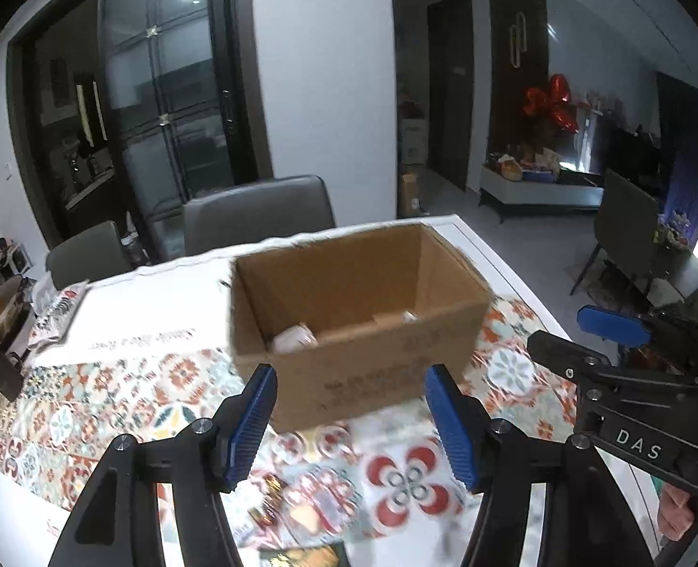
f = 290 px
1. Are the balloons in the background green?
No, they're red.
2. Distance, the point at (175, 254) to the cardboard box at (354, 323)? Roughly is fine. Write numbers in words.
one hundred sixty centimetres
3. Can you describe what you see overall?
An open brown box sits on a table with a colorful patterned covering, with a few small items in front of it. Dark chairs stand around the table, and black gripper fingers with blue pads reach in from the bottom. Behind are a dark-framed glass door, a pale wall and another area with red balloons.
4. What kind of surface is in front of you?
It's a table with a white covering that has a colorful floral tile pattern.
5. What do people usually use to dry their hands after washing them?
A towel.
6. Which one is more distant from the lens: the point at (283, 377) or the cardboard box at (354, 323)?
the cardboard box at (354, 323)
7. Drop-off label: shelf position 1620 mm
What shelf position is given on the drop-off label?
1620 mm
